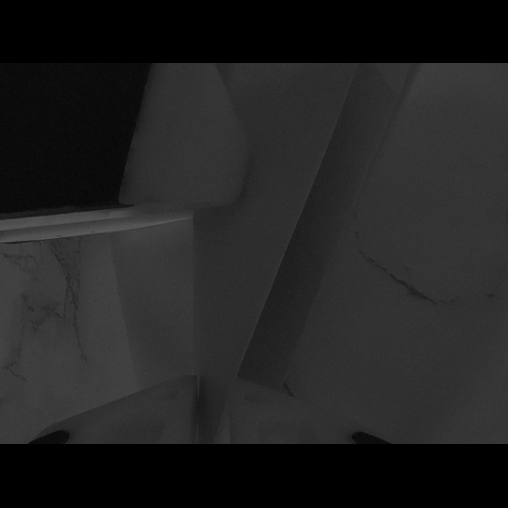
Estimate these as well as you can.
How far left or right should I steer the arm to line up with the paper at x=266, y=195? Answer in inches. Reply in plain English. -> 0.6in right, approximately.
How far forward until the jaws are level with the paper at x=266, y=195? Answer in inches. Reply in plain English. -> 1.0in forward.
